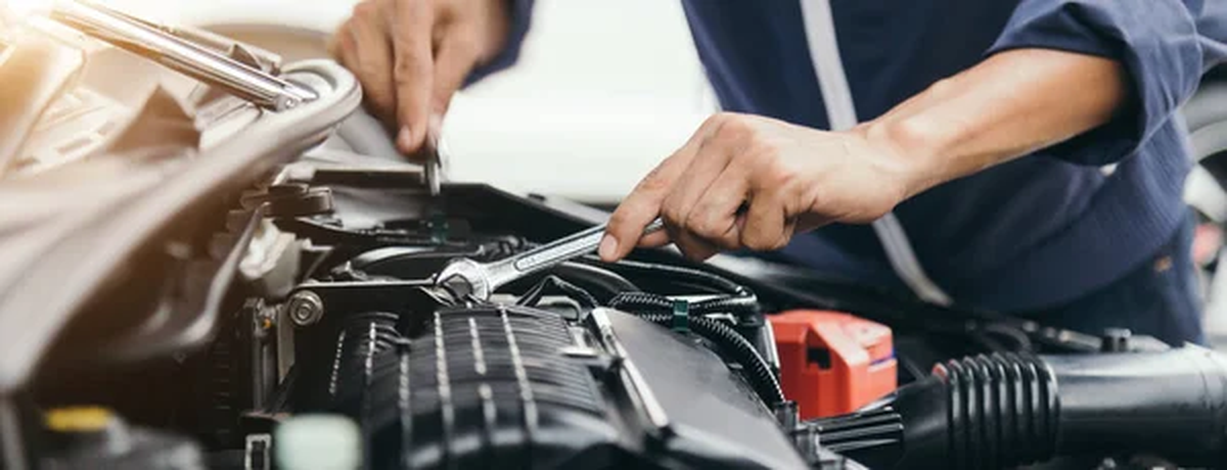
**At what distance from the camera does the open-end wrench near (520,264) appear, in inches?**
46.0

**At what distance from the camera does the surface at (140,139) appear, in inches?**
36.6

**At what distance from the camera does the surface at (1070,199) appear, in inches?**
58.2

